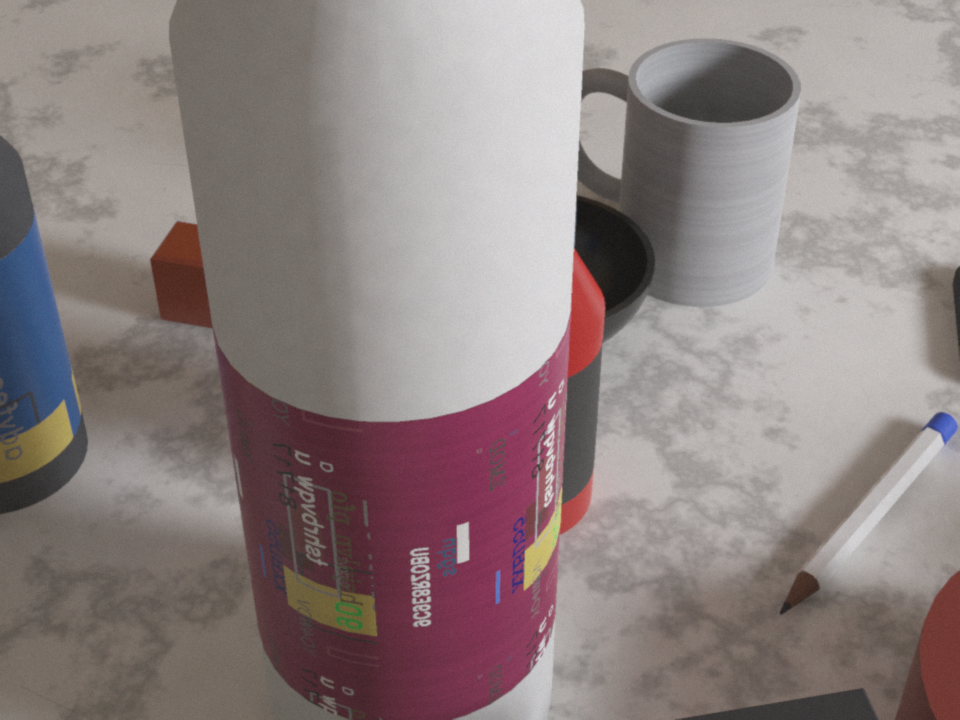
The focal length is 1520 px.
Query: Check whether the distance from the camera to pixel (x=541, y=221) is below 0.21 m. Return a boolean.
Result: false
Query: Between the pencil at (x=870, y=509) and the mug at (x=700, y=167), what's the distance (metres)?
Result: 0.144 m
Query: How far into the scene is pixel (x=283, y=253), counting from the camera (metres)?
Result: 0.315 m
